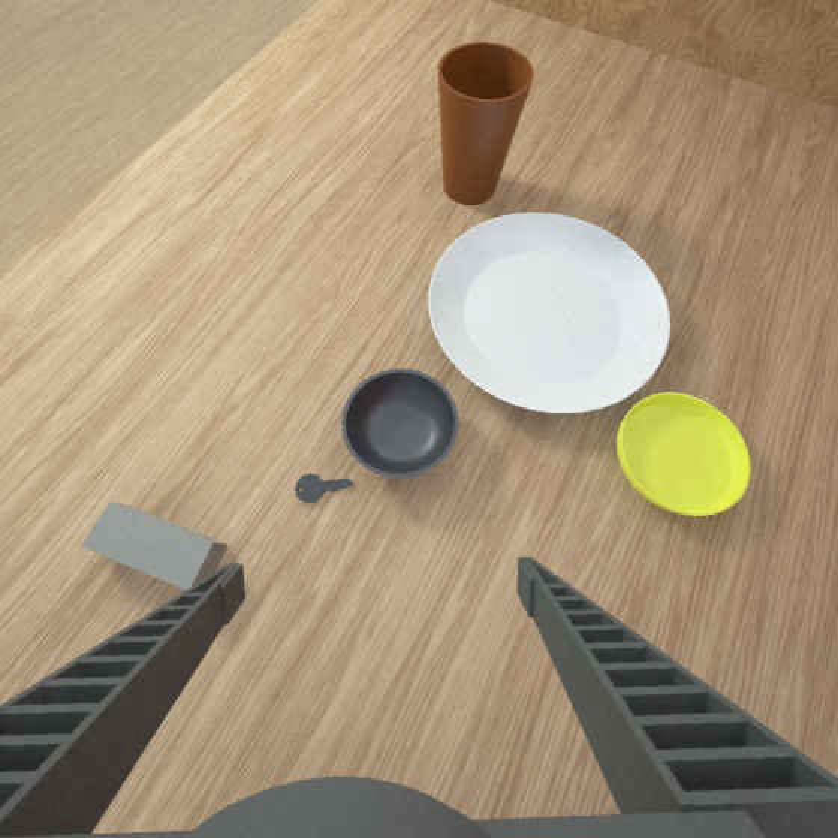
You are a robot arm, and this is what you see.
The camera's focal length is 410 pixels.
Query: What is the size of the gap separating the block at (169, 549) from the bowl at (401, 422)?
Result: 4 inches
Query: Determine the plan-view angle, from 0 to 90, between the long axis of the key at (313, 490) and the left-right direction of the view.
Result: 24 deg
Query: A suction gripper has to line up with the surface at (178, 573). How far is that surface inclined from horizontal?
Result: 0 deg
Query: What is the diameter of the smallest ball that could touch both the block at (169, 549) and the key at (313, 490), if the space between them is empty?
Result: 2 inches
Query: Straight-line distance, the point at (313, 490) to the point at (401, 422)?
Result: 3 inches
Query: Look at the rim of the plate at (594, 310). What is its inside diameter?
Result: 8 inches
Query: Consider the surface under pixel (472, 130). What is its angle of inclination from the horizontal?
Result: 83 deg
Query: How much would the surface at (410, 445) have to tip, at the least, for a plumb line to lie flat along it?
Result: 89 deg
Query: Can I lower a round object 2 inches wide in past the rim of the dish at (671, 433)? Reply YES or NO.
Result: YES
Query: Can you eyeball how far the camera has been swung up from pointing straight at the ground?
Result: 21 deg
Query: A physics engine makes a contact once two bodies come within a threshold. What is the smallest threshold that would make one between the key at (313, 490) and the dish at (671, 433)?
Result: 8 inches
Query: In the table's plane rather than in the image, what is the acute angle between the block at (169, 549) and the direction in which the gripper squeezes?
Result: 21 deg
